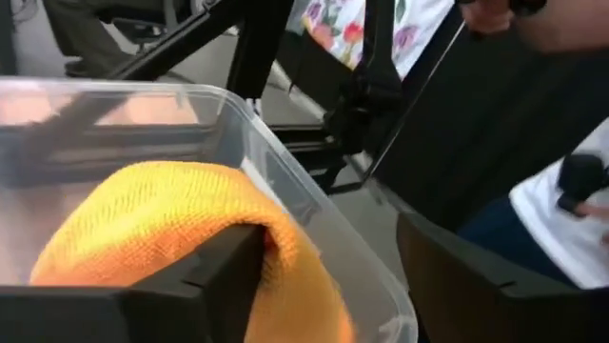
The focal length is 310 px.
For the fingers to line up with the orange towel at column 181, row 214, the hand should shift 1.8 in to the left.
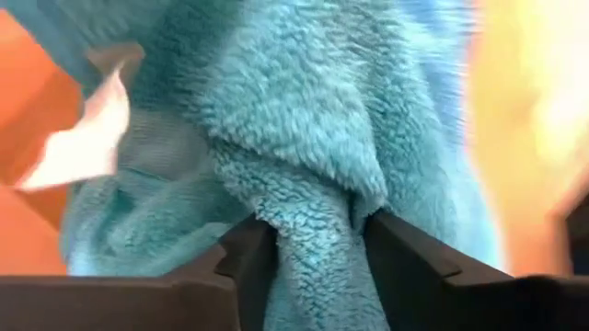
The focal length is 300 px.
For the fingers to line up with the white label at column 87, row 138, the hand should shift 3.4 in to the left.
